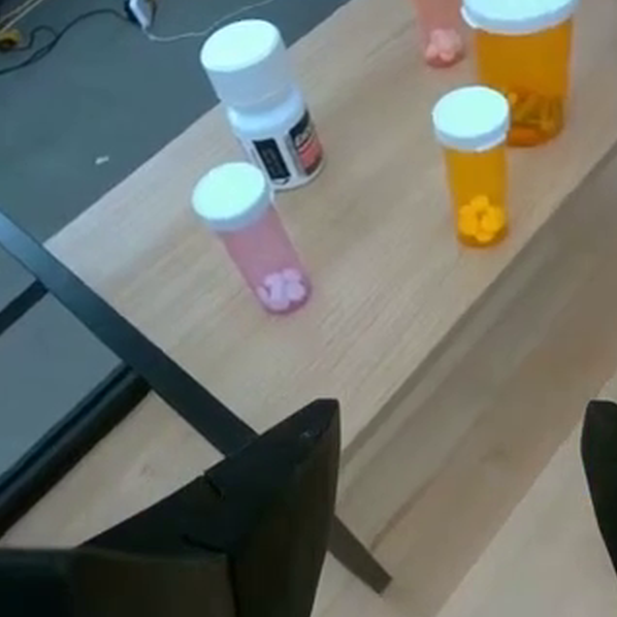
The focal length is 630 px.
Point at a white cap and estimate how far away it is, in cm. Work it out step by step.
Position in the image: (470, 109)
Endpoints: (433, 118), (509, 118)
Size in pixels = 509 − 433 = 76 px
Actual size ≈ 2.6 cm
Distance = focal length × actual size / size in pixels = 630 × 2.6 / 76 = 21.6 cm
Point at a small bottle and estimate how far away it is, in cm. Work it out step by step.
Position in the image: (247, 64)
Endpoints: (229, 24), (302, 182)
Size in pixels = √((302 − 229)² + (182 − 24)²) = 174 px
Actual size ≈ 7.2 cm
Distance = focal length × actual size / size in pixels = 630 × 7.2 / 174 = 26.1 cm
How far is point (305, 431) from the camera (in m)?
0.09
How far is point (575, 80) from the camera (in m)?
0.31
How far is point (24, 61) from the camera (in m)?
2.14
